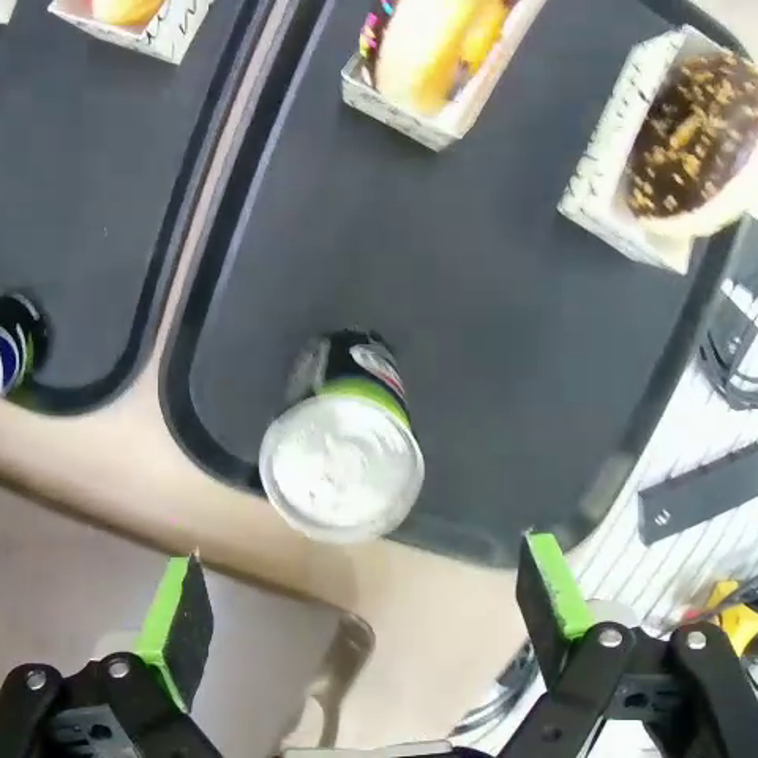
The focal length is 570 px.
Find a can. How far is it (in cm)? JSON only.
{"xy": [340, 461], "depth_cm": 17.7}
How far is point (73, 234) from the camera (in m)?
0.268
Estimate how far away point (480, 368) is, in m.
0.290
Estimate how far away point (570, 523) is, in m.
0.319
